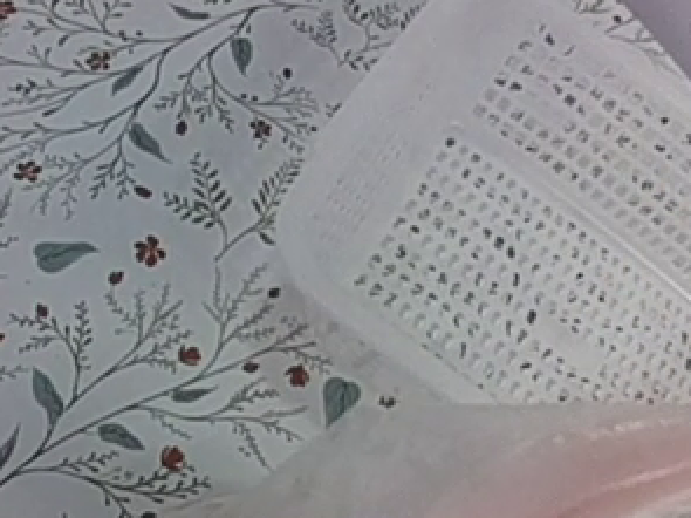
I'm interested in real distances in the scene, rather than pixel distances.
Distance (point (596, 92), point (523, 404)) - 7.5 inches.
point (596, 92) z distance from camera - 18.2 inches.
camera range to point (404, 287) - 17.5 inches.
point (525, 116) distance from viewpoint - 19.4 inches.
